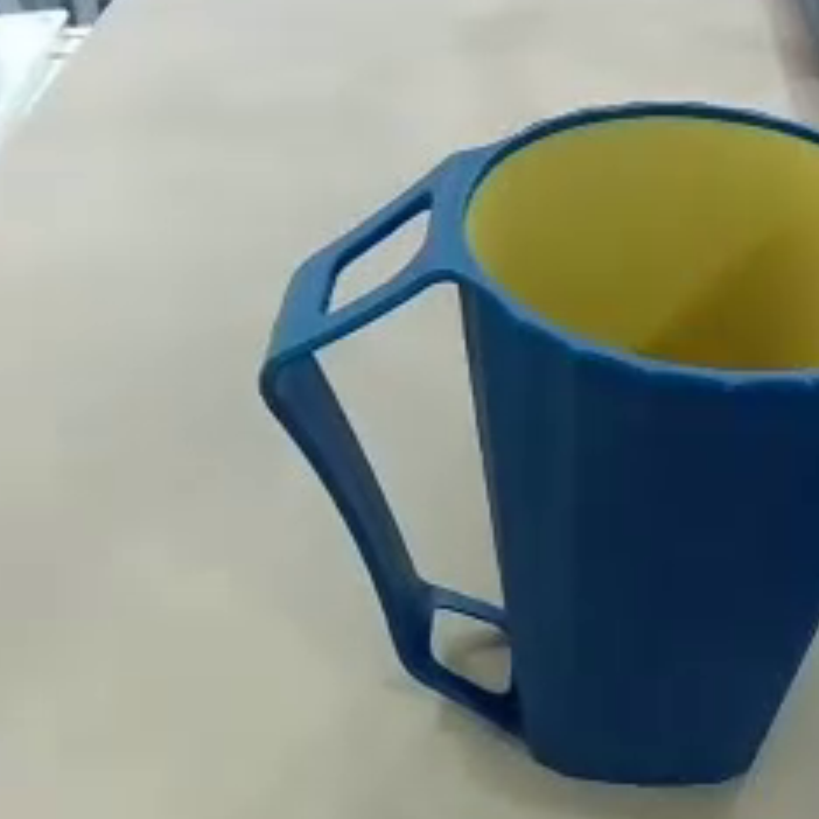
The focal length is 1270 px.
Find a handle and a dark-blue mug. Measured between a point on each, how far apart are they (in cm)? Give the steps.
Handle: pixel (292, 379), depth ≈ 19.6 cm
Dark-blue mug: pixel (712, 299), depth ≈ 23.3 cm
Offset across the image ≈ 7.4 cm
Depth offset = 23.3 − 19.6 = 3.7 cm
Straight-line distance = √(offset across the image² + depth offset²) = √(7.4² + 3.7²) = 8.3 cm
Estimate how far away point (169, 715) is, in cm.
26.2
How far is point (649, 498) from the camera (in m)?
0.179
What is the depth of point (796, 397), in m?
0.162
